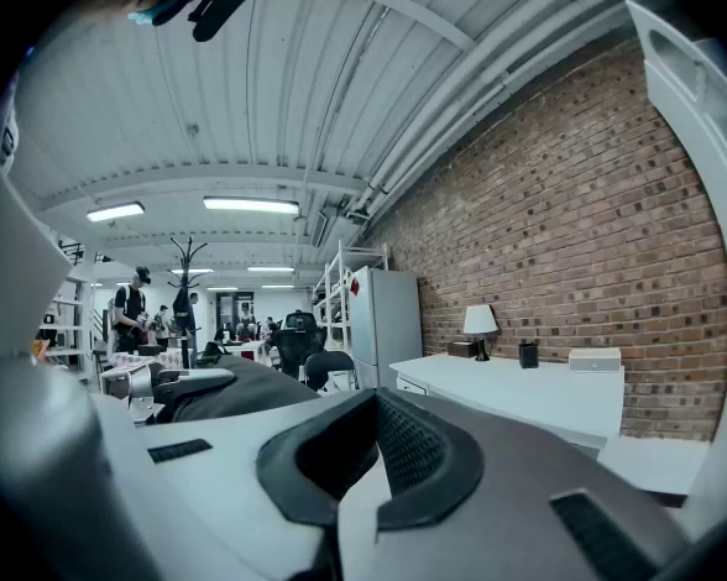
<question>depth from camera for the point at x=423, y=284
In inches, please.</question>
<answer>About 70.2 inches</answer>
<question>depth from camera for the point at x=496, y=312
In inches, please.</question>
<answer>About 41.9 inches</answer>
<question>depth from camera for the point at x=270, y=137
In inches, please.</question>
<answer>About 60.2 inches</answer>
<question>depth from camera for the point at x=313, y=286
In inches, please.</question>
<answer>About 168.8 inches</answer>
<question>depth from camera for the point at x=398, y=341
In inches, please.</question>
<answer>About 62.7 inches</answer>
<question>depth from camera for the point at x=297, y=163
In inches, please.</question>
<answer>About 76.6 inches</answer>
